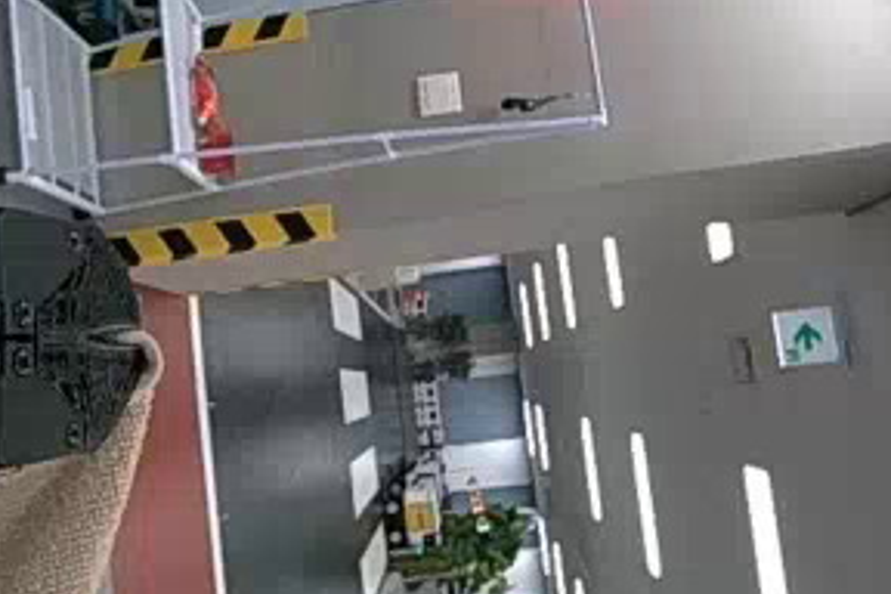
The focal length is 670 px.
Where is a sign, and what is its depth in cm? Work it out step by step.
Position in the image: (809, 344)
Endpoints: (778, 339), (836, 334)
Apparent size = √((836 − 778)² + (339 − 334)²) = 58 px
Real size ≈ 22.4 cm
Depth = focal length × real size ÷ apparent size = 670 × 22.4 ÷ 58 = 258.8 cm
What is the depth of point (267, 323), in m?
4.243
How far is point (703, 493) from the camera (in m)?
4.556
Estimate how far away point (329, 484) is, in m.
5.475
